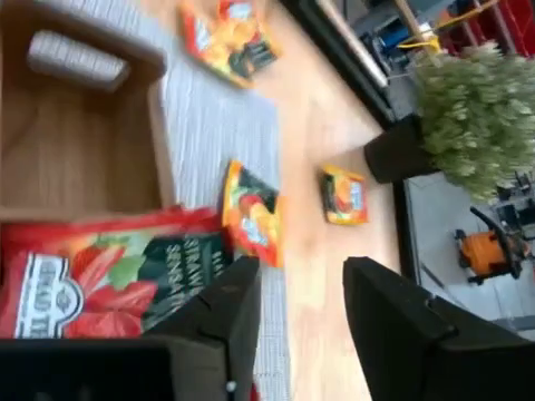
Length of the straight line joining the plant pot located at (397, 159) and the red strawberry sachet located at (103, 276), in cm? ~42.2 centimetres
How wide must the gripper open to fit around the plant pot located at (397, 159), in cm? ~7.7 centimetres
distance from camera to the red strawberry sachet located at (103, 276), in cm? ~12.0 centimetres
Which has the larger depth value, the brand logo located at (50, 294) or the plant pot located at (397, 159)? the plant pot
